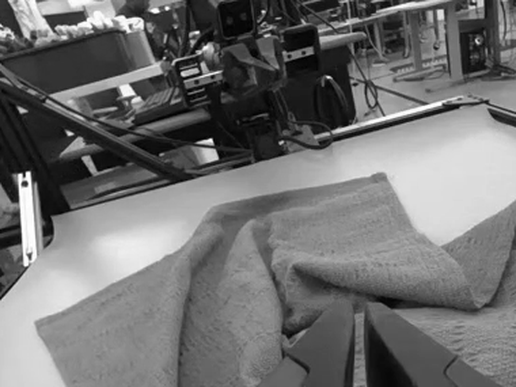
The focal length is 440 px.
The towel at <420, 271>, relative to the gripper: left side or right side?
right
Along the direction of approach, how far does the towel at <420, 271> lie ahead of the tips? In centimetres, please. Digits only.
22.6
